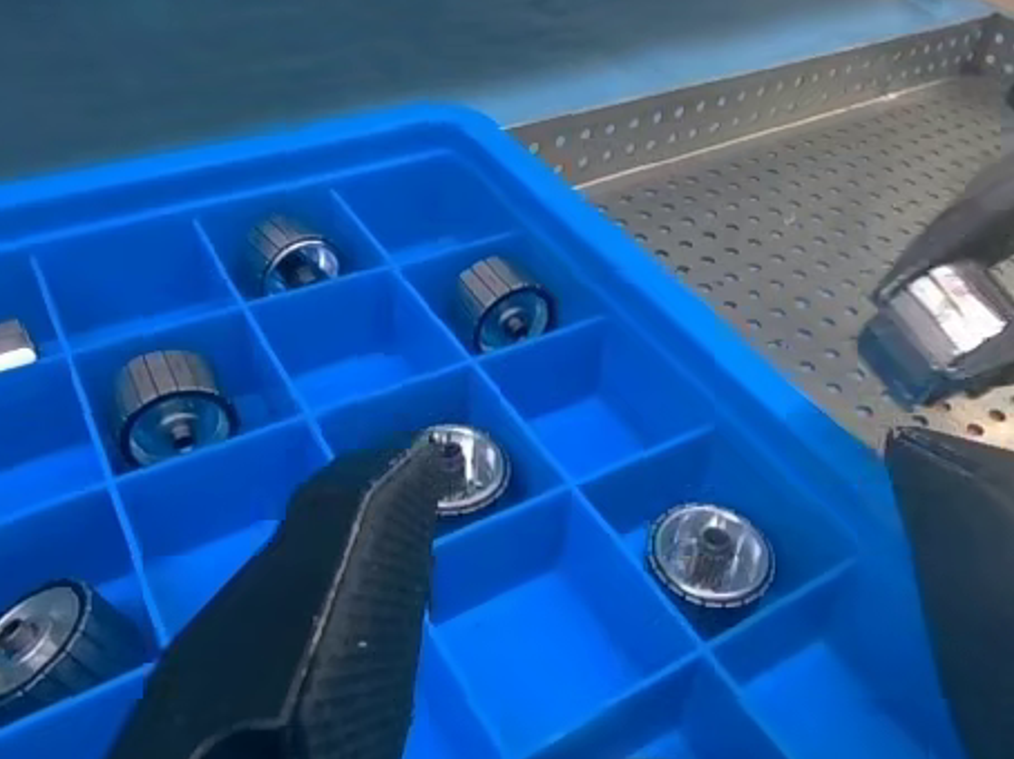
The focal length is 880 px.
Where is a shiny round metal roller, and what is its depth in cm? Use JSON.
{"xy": [173, 409], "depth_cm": 24.6}
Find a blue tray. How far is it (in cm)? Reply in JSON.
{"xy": [563, 668], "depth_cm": 22.3}
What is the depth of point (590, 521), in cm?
22.4
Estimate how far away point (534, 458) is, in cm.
24.1
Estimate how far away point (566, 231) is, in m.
0.296
